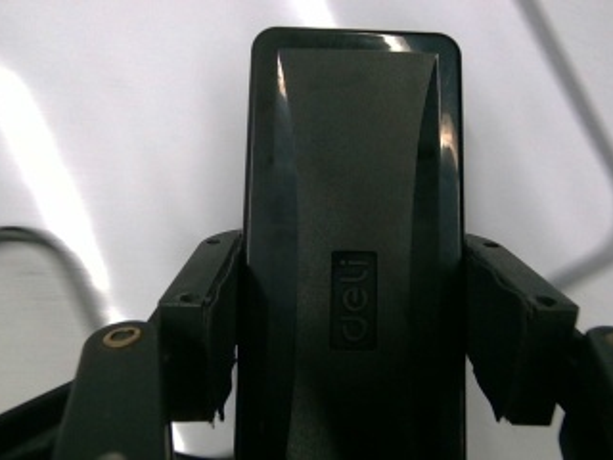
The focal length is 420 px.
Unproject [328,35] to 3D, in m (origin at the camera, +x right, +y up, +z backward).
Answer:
(0.004, 0.039, -0.083)

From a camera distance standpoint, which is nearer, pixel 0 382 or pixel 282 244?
pixel 282 244

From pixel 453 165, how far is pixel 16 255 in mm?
114

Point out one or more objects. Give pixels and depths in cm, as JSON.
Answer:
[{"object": "eraser", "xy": [355, 192], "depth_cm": 7.9}]

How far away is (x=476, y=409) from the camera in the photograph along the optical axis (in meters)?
0.116

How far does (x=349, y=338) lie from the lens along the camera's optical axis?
2.93 inches

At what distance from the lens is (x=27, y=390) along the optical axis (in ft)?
0.362

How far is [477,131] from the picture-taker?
0.426 ft

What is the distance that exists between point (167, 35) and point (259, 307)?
0.304 ft

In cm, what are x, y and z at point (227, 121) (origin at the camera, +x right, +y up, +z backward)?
(-2.3, 3.2, -12.2)

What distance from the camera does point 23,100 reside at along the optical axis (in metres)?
0.117

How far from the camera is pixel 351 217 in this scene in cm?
7.8

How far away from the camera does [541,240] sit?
0.128 metres

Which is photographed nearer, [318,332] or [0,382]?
[318,332]

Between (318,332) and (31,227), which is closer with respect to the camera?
(318,332)

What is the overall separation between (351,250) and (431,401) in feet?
0.099

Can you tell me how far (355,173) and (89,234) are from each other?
7.8cm

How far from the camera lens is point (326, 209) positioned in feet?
0.257
